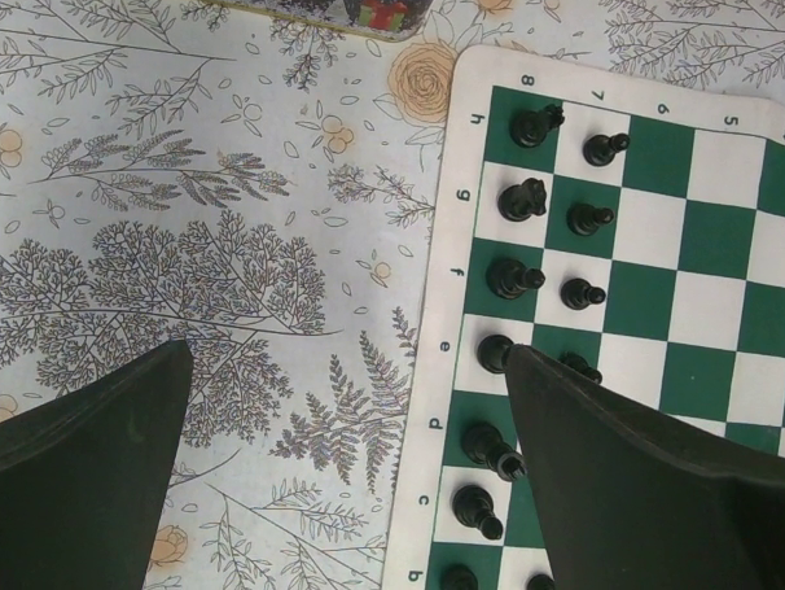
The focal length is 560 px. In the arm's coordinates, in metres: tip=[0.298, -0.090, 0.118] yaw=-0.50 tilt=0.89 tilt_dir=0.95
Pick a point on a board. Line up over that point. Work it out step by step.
Board: at (742, 333)
Spot straight below the gripper: (318, 327)
Error right in the picture ≈ 0.222 m
Error up in the picture ≈ -0.005 m
Picture right, in the arm's axes = (cos(yaw), sin(yaw)) = (cos(-0.50), sin(-0.50)) = (0.878, -0.479)
Picture up, in the arm's axes = (-sin(yaw), cos(yaw)) = (0.479, 0.878)
Move = error right × picture right + error up × picture up = 0.222 × (0.878, -0.479) + (-0.005) × (0.479, 0.878) = (0.193, -0.111) m
Target = tip + move = (0.298, -0.090) + (0.193, -0.111) = (0.491, -0.201) m
Distance to move = √(0.193² + (-0.111)²) = 0.223 m
Lined up before moving (within 0.02 m)? 0.223 ≥ 0.02, so no
